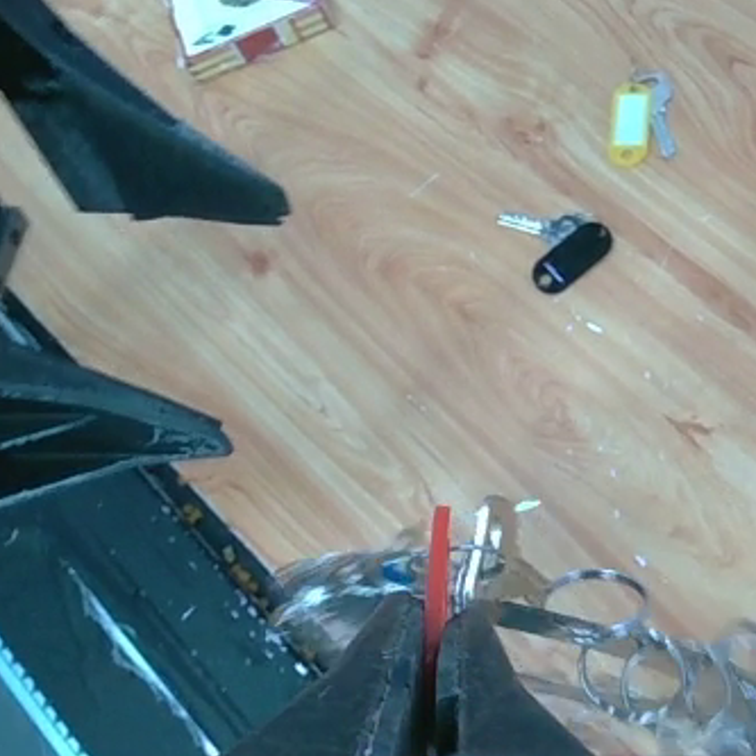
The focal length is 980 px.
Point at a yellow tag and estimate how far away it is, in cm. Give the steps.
Position in the image: (634, 96)
Edges: (627, 167), (633, 85)
Apparent size = sqrt((633 - 627)**2 + (167 - 85)**2) = 82 px
Actual size ~ 4.7 cm
Distance = focal length * actual size / apparent size = 980 * 4.7 / 82 = 56.2 cm
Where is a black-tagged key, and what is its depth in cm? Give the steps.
Position in the image: (580, 253)
Edges: (536, 287), (607, 229)
Apparent size = sqrt((607 - 536)**2 + (287 - 229)**2) = 92 px
Actual size ~ 4.8 cm
Distance = focal length * actual size / apparent size = 980 * 4.8 / 92 = 51.1 cm
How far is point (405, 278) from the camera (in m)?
0.54
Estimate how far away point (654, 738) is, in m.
0.46
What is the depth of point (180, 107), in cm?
59.5
